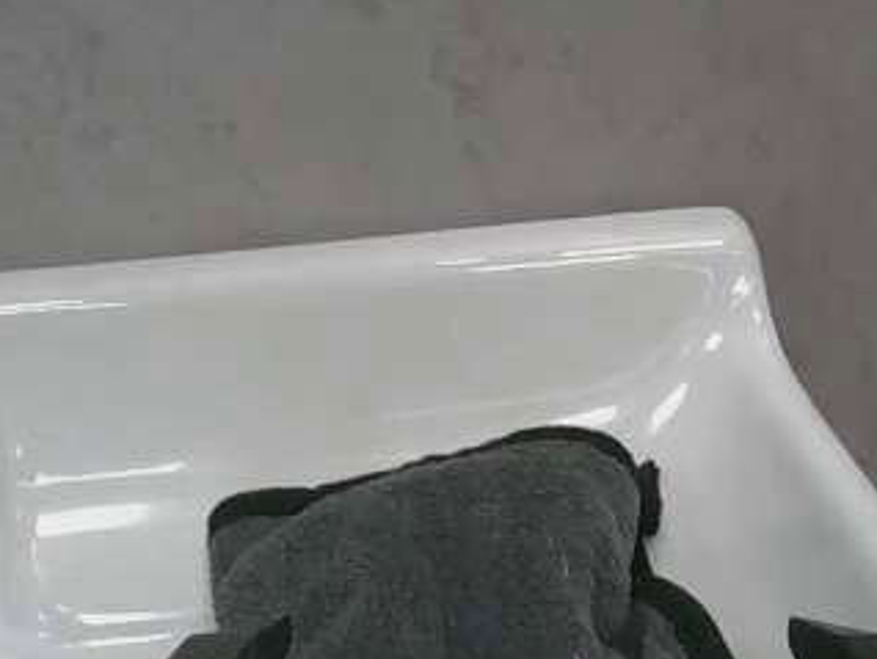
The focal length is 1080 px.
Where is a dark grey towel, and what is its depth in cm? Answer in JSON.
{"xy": [450, 591], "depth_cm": 21.8}
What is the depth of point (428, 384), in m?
0.30
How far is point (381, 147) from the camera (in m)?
0.31
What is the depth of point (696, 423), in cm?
28.8
